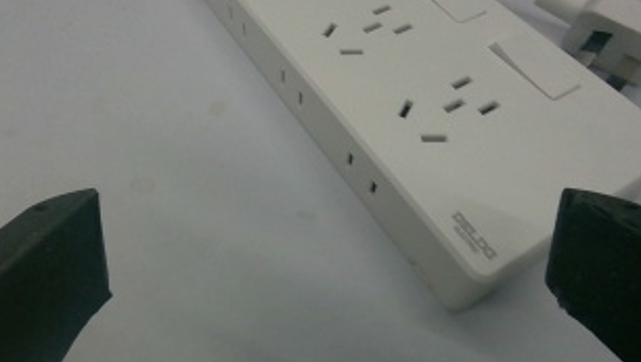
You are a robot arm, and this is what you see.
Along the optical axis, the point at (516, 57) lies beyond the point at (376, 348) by 3cm.
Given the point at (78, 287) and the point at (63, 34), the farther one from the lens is the point at (63, 34).
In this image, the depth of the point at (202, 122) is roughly 17cm.
